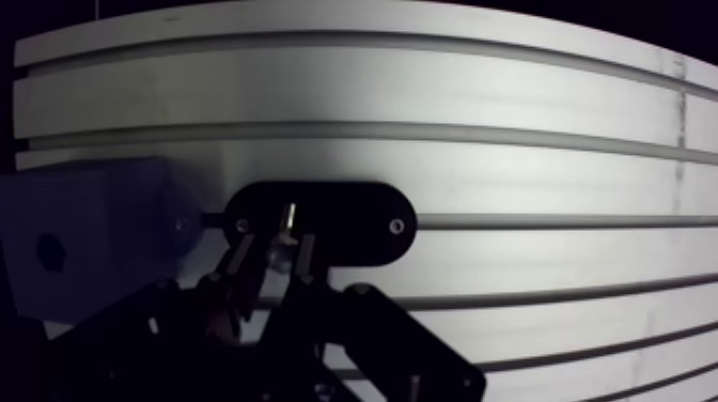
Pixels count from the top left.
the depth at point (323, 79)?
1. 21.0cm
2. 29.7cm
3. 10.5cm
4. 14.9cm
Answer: 1.
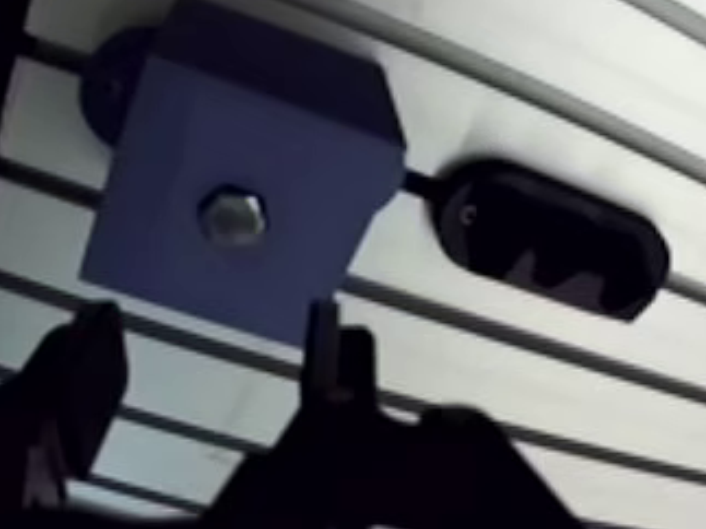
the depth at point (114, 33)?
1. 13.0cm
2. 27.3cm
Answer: 2.
